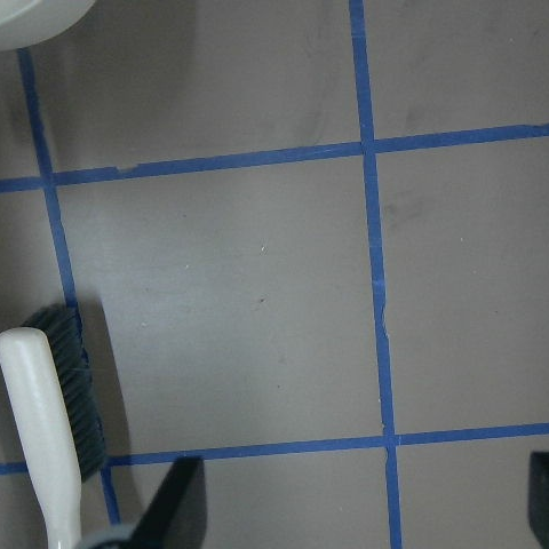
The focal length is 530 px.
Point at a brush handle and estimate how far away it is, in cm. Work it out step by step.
Pixel: (24, 353)
Edges: (22, 443), (70, 431)
Apparent size = sqrt((70 - 22)^2 + (443 - 431)^2) = 49 px
Actual size ≈ 3.5 cm
Distance = focal length * actual size / apparent size = 530 * 3.5 / 49 = 37.9 cm
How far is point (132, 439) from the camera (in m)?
0.451
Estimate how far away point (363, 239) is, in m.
0.410
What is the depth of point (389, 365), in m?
0.432
